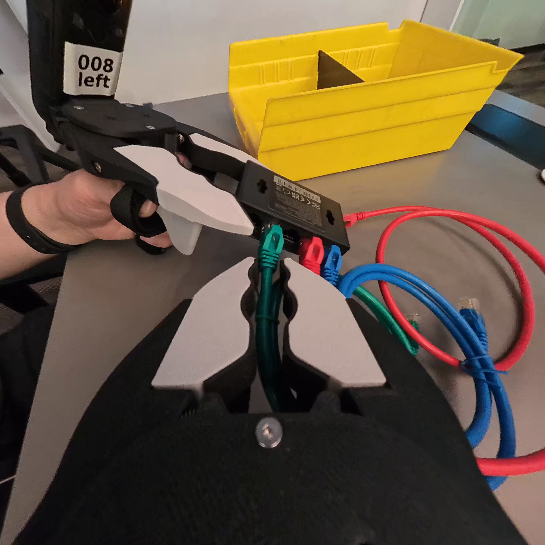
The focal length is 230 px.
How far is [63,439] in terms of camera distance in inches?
5.96

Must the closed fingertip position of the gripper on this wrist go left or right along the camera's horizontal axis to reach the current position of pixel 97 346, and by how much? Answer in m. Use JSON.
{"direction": "left", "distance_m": 0.142}

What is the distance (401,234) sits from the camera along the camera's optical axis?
0.243 meters

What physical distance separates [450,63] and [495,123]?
14.8 centimetres

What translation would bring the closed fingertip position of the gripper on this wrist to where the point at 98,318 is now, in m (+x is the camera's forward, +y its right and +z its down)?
(0.057, -0.152, 0.047)

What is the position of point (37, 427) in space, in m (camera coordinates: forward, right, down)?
(0.156, -0.160, 0.106)

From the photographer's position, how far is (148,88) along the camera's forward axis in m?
2.111

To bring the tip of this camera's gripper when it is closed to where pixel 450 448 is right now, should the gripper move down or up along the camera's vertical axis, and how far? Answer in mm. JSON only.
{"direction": "down", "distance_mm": 46}

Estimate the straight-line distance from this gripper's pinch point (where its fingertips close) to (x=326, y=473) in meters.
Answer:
0.111

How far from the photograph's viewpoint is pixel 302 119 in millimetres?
233

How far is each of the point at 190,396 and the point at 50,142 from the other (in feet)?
9.429

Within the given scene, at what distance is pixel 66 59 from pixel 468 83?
361 mm

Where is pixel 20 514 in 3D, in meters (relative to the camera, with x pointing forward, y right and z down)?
(0.131, -0.145, 0.139)

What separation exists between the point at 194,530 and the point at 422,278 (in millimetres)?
234

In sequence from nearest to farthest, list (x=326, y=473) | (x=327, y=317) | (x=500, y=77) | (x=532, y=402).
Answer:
1. (x=326, y=473)
2. (x=327, y=317)
3. (x=532, y=402)
4. (x=500, y=77)

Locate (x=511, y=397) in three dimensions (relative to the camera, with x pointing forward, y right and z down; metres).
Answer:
(0.155, 0.162, 0.085)

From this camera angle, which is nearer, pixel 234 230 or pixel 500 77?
pixel 234 230

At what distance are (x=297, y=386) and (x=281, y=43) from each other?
453 millimetres

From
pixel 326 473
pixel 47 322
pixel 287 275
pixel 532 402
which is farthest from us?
pixel 47 322

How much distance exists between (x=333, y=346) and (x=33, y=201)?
272mm

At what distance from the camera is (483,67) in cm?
23.8

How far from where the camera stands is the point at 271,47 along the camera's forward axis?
0.334m

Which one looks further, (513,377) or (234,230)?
(513,377)

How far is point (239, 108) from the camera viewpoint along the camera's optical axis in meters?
0.325

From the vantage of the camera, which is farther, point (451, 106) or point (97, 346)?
point (451, 106)

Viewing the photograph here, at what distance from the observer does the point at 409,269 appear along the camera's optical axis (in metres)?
0.218

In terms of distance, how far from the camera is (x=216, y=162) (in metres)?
0.182
